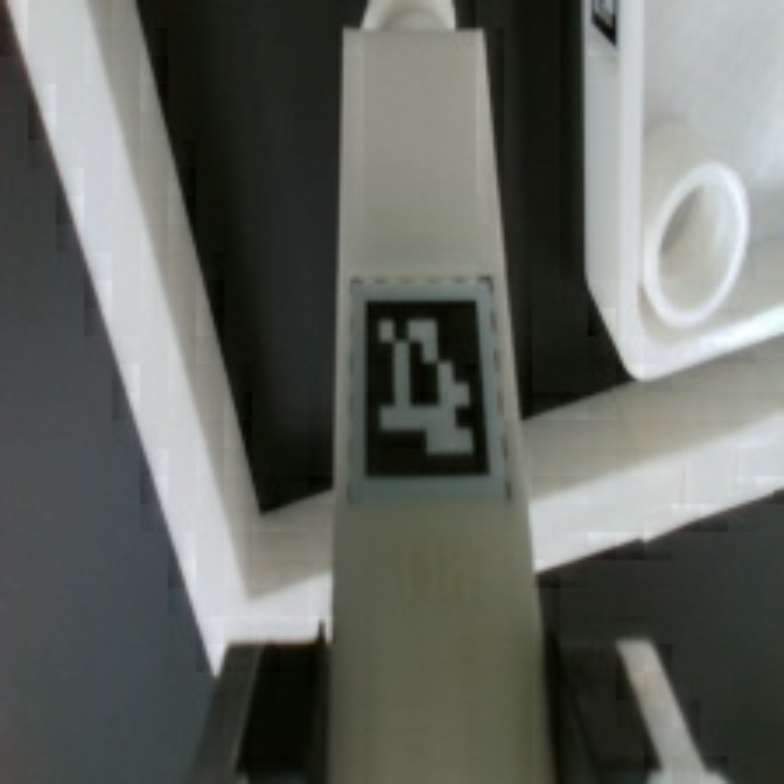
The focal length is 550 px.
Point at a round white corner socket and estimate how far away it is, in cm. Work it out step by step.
Position in the image: (694, 218)
Endpoints: (646, 226), (748, 229)
Span in the image = sqrt((748 - 646)^2 + (229 - 226)^2) = 102 px
Physical span: about 3.4 cm
Depth = focal length * physical span / span in the image = 550 * 3.4 / 102 = 18.3 cm
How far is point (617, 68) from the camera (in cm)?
16.4
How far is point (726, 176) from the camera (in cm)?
17.5
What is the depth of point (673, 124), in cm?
19.0
